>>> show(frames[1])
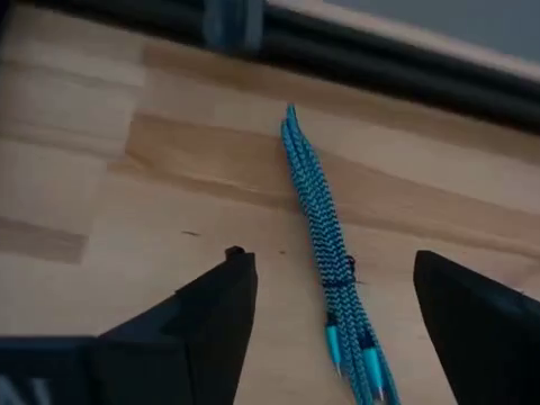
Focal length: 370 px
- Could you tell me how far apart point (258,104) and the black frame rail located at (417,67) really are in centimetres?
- 7.3 cm
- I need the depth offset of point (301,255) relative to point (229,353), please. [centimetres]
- 7.1 cm
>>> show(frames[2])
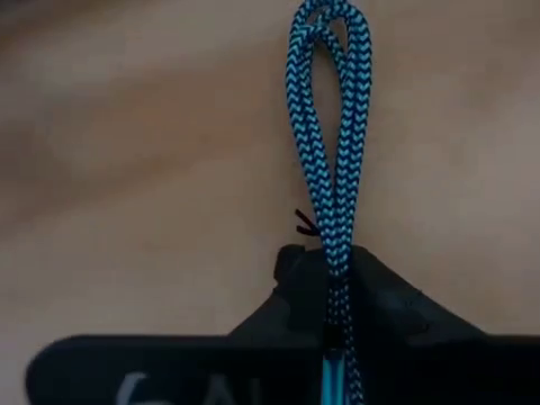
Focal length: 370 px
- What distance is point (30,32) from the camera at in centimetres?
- 9.4 cm
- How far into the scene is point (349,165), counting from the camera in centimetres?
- 8.3 cm
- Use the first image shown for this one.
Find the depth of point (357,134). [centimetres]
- 16.0 cm
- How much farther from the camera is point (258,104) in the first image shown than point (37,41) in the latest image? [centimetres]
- 6.4 cm
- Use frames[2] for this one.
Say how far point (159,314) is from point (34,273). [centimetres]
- 3.3 cm
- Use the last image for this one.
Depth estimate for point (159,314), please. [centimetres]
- 9.5 cm
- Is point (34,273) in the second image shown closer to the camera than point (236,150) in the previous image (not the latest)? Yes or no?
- Yes
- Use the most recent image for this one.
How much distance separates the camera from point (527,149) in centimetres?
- 8.6 cm
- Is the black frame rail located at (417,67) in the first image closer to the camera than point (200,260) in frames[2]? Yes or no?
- No
